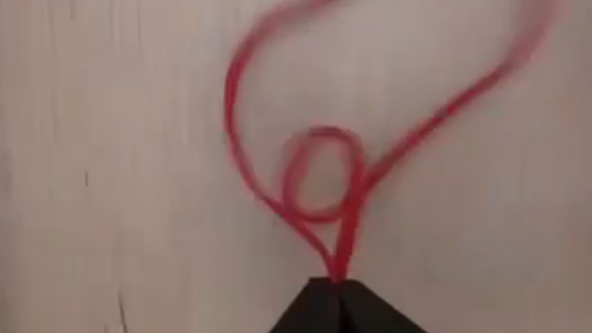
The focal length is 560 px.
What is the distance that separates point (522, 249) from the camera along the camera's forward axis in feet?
0.38

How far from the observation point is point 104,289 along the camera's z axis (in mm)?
123

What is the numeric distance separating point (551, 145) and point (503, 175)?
0.036 feet

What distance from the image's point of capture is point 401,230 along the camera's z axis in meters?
0.12

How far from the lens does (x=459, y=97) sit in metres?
0.12

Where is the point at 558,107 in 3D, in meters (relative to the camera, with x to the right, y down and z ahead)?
(0.053, -0.012, 0.114)

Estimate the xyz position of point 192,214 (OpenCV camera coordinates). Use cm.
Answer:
(-2.2, 1.1, 12.1)

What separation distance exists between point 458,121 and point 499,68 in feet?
0.04

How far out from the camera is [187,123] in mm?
120

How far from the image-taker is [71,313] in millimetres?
123

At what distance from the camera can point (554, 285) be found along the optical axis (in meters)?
0.11

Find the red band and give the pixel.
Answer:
[377, 88]

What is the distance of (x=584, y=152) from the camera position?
0.373ft

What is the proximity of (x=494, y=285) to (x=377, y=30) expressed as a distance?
2.28 inches

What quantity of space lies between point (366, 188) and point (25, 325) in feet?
0.27
